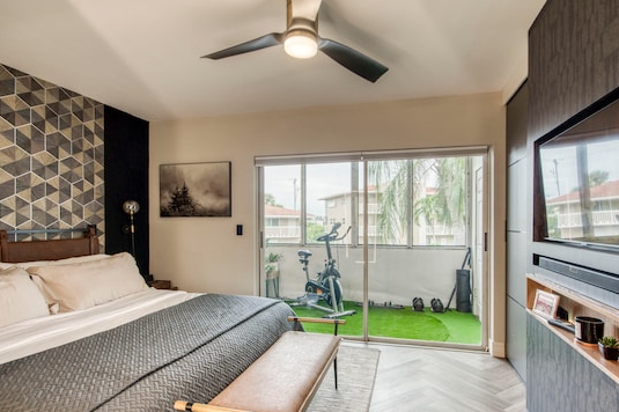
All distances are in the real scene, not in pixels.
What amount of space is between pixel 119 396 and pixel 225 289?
2631 millimetres

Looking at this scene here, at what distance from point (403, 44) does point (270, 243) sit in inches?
97.8

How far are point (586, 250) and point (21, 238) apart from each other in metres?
3.85

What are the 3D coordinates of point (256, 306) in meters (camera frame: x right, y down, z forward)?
(-0.41, 0.79, 2.62)

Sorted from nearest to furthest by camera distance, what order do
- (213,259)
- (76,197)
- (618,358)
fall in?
(618,358)
(76,197)
(213,259)

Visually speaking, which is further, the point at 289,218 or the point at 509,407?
the point at 289,218

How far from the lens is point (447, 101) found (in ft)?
10.7

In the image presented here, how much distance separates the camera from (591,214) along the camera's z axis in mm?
1361

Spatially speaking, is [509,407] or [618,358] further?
[509,407]

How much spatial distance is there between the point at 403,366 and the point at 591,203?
6.83 ft

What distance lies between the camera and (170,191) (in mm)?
4089

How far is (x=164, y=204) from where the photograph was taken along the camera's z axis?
13.5 ft

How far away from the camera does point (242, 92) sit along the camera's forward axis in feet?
10.7

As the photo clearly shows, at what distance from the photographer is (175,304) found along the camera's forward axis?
2642 mm

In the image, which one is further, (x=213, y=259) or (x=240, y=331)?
(x=213, y=259)

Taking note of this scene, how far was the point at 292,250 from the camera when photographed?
3912 millimetres

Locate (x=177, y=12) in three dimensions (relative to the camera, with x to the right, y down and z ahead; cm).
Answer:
(-77, -113, 206)

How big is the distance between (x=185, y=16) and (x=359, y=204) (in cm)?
227

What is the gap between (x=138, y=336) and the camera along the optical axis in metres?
1.91

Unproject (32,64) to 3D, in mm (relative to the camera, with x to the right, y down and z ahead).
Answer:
(-2131, -1086, 2748)

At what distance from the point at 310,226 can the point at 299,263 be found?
460 mm

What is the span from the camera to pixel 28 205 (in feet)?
9.61

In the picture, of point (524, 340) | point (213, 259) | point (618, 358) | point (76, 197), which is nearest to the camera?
point (618, 358)
